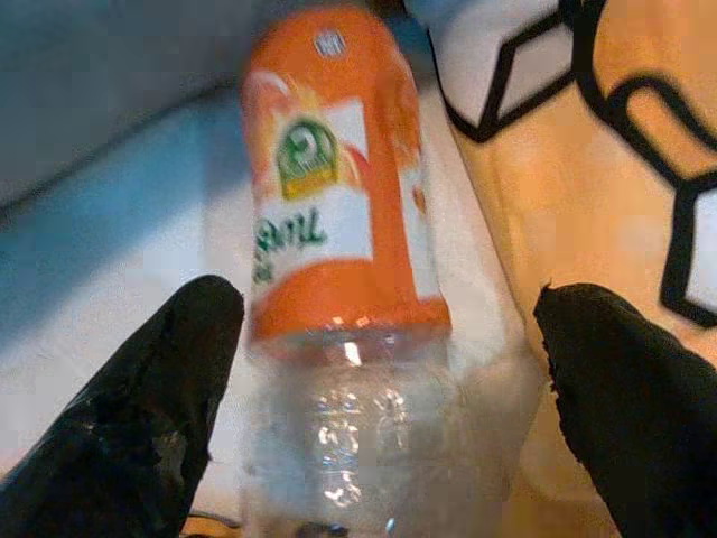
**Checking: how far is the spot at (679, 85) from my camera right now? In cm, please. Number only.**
13.2

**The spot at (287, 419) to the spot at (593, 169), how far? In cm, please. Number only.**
11.5

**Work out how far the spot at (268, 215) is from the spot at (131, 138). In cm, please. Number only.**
8.9

